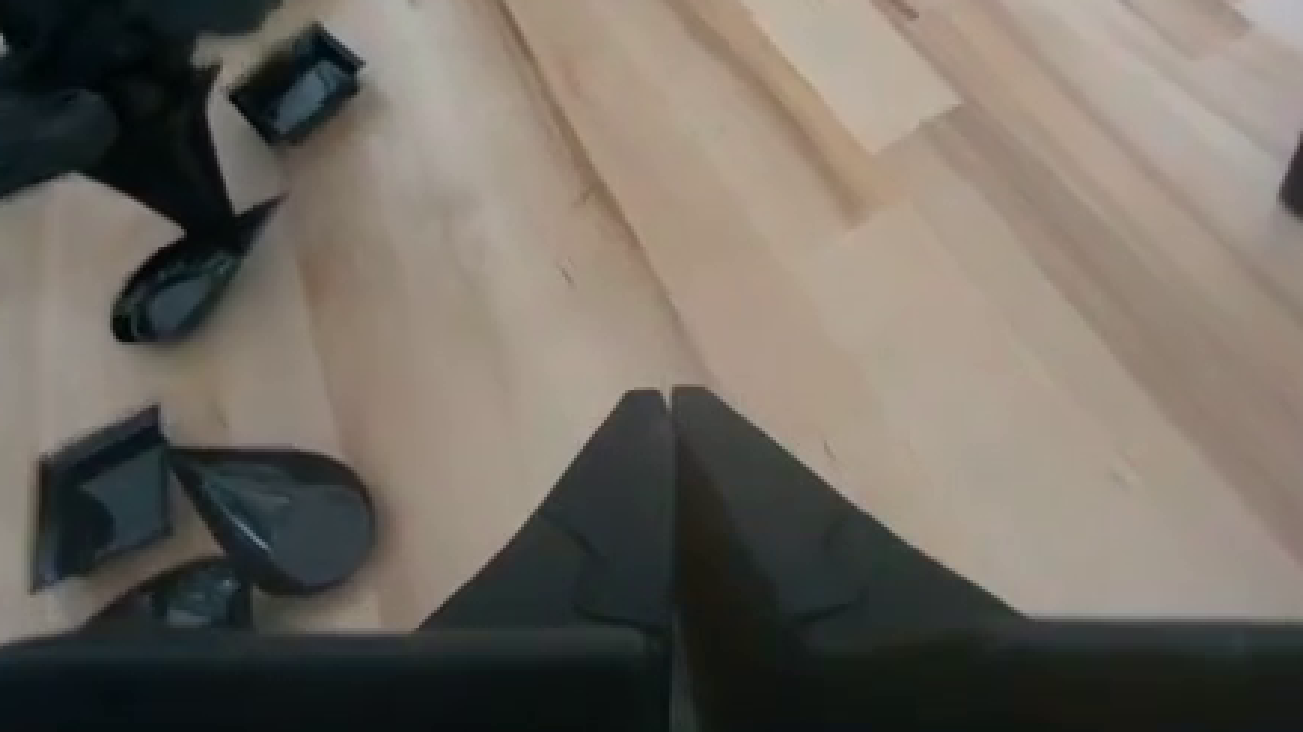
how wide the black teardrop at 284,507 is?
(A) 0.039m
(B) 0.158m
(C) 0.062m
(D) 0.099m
C
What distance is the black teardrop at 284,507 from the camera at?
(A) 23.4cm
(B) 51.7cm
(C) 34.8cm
C
